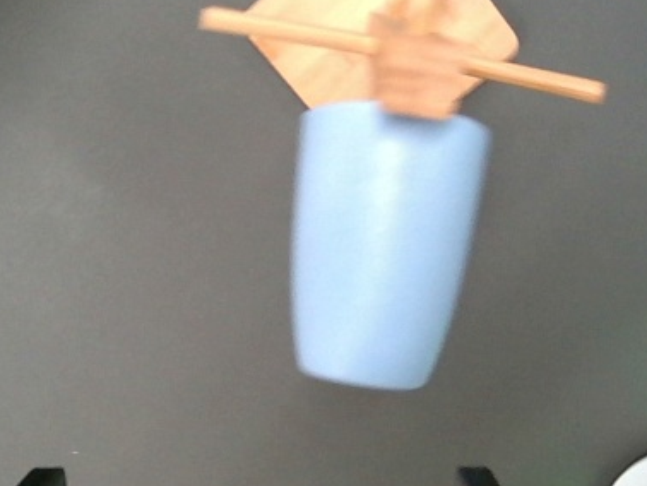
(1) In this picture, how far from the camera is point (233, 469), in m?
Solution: About 0.69 metres.
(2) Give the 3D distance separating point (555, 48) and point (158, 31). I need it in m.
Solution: About 0.32 metres.
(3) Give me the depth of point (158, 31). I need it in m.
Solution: About 0.55 metres.
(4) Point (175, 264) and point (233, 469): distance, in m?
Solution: About 0.24 metres.
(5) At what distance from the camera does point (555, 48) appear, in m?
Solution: About 0.54 metres.
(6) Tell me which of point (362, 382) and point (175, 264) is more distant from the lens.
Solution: Point (175, 264).
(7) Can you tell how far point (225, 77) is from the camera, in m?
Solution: About 0.56 metres.
